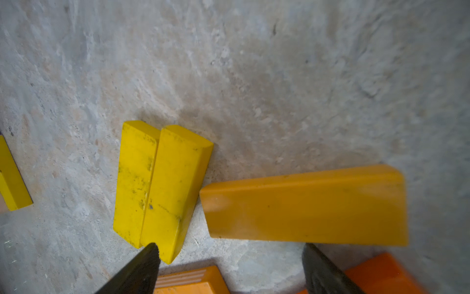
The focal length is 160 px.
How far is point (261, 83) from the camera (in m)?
0.087
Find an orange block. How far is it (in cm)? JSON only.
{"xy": [203, 281], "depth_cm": 11.5}
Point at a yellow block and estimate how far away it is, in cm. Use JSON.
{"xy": [185, 150], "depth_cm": 9.4}
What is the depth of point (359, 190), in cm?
6.6
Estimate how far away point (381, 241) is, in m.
0.068
